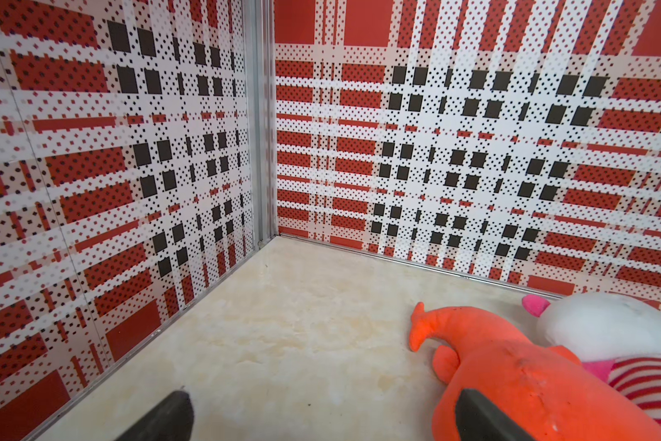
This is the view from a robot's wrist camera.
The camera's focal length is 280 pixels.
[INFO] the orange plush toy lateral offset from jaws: Right 14.1 centimeters
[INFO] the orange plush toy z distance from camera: 14.3 centimeters
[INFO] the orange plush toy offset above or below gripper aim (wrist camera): Down 5.7 centimeters
